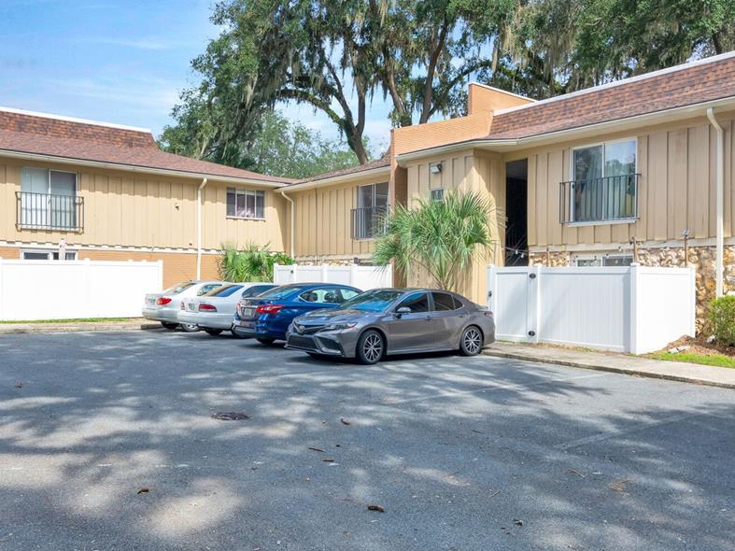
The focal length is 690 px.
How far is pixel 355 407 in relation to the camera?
8.17 m

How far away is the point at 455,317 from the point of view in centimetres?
1341

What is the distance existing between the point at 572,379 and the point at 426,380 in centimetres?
241

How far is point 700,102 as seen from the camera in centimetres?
1449

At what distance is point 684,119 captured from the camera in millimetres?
15410

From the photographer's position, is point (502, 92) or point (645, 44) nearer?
point (502, 92)

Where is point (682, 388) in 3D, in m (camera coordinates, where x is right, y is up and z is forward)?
(4.62, -1.67, 10.39)

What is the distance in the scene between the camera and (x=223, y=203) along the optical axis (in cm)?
2716

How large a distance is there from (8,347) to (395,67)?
87.6ft

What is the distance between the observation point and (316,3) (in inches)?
1306

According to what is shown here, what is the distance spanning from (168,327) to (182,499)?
15.0 metres

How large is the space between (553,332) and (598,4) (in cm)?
1814

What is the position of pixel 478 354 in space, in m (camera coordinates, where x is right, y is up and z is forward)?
(2.24, -1.60, 14.07)

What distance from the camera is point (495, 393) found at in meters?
9.49

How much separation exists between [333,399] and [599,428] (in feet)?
10.3

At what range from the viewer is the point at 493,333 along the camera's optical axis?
1428 cm

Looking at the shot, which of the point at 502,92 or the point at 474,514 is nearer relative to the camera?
the point at 474,514

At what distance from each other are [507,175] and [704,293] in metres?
8.03

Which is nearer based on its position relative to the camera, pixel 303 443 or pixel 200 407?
pixel 303 443

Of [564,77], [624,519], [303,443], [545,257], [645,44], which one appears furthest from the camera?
[564,77]

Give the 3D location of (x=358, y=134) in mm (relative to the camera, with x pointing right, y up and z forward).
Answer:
(-530, 7732, 37615)

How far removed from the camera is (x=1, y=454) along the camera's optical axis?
5.73 m

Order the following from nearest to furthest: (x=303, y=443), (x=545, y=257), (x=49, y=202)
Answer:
(x=303, y=443) → (x=545, y=257) → (x=49, y=202)
